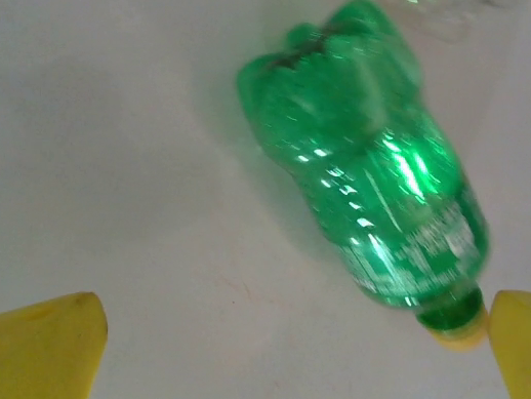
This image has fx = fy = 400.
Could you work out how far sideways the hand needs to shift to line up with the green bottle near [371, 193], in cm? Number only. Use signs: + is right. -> +2.5
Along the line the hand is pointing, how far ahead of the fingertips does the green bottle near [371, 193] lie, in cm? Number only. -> 4.4
